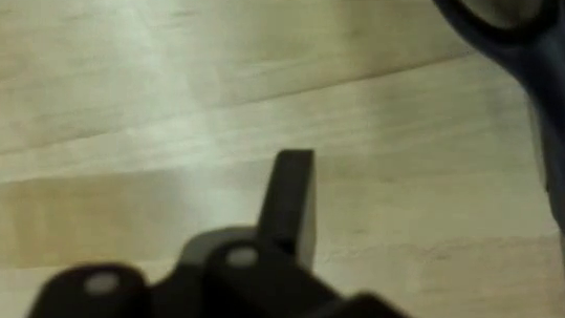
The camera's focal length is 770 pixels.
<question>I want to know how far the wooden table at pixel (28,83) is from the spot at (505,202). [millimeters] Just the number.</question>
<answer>122</answer>
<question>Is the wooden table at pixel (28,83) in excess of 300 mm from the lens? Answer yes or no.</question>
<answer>No</answer>
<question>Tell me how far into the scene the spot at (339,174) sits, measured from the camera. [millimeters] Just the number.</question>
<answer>196</answer>
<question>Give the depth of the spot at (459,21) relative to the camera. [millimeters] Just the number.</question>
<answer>162</answer>
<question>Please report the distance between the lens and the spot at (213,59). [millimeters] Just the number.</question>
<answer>187</answer>
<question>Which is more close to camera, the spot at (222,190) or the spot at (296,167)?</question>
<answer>spot at (296,167)</answer>
